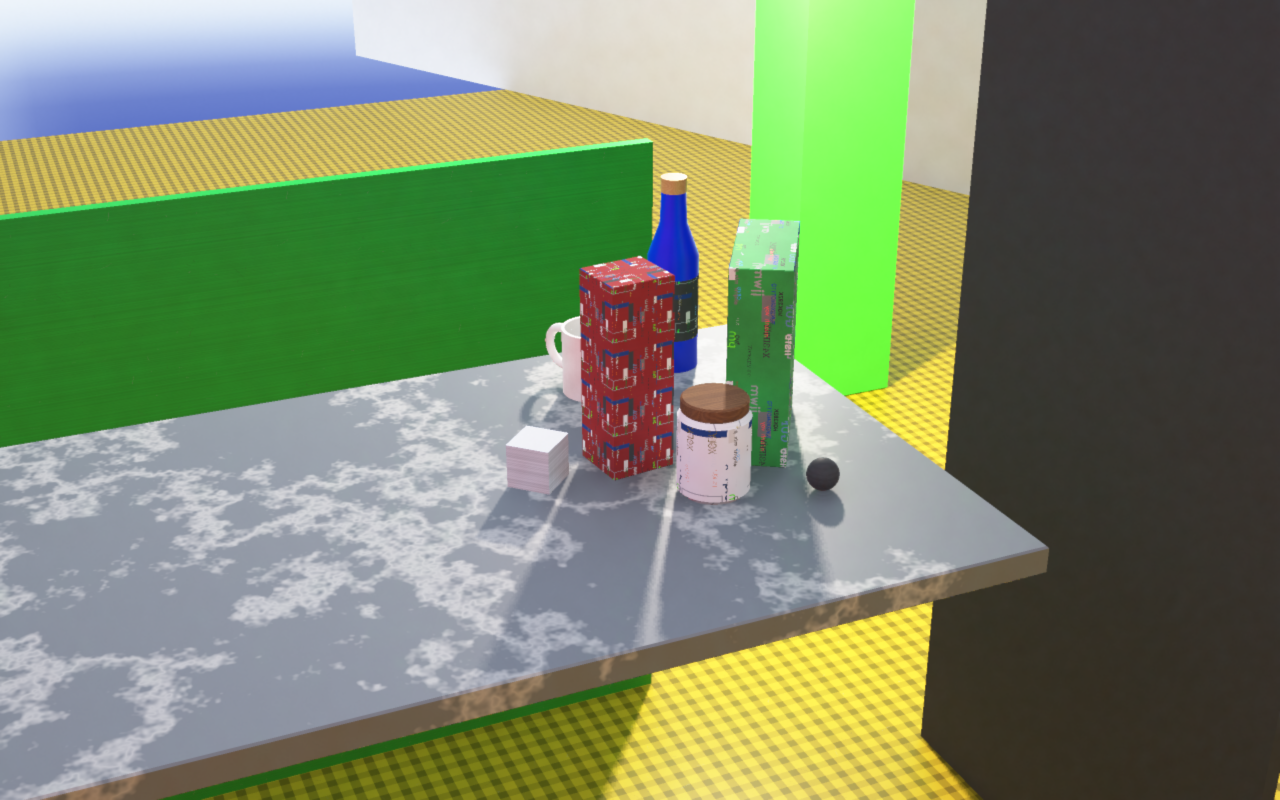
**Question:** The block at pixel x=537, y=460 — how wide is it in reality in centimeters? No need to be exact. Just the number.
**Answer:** 6

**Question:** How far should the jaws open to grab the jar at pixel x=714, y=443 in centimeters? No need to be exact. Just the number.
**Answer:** 7

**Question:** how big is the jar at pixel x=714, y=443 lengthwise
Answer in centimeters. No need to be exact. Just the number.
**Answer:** 12

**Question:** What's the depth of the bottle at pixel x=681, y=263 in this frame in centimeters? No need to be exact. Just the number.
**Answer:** 180

